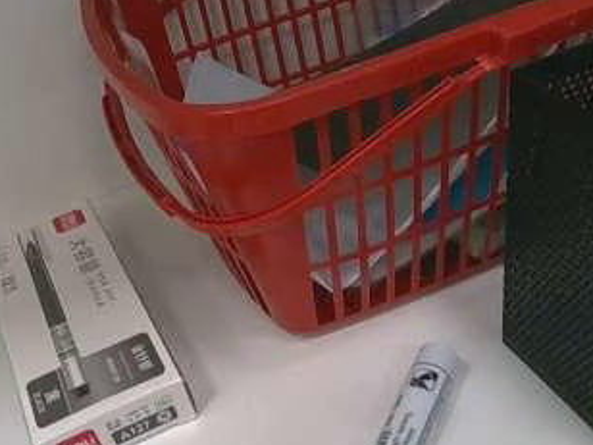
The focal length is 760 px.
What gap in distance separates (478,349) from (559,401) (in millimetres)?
37

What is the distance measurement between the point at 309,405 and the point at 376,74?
0.407 feet

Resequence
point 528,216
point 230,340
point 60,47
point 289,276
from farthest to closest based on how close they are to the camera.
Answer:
1. point 60,47
2. point 230,340
3. point 289,276
4. point 528,216

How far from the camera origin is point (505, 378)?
27.3cm

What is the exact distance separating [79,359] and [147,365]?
28 mm

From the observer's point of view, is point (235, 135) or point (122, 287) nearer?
point (235, 135)

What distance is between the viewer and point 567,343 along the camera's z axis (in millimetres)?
246

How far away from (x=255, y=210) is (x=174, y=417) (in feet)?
0.284

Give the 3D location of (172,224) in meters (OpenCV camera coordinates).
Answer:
(-0.064, 0.001, 0.387)

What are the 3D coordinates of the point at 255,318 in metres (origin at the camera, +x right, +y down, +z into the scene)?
(-0.018, 0.041, 0.319)

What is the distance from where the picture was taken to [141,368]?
0.898ft

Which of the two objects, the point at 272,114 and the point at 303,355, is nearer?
the point at 272,114

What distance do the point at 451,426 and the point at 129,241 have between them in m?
0.193

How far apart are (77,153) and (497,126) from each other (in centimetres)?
22.8

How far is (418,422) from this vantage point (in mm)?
258

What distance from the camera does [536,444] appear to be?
24.9 cm

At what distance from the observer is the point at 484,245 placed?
31.3 cm

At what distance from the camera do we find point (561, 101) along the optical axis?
8.17 inches

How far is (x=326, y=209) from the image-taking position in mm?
258

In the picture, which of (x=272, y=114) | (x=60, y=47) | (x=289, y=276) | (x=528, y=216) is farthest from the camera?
(x=60, y=47)

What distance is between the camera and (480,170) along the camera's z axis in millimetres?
281

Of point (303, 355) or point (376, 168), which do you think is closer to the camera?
point (376, 168)

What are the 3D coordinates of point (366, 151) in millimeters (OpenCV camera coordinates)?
(21, -21, 228)
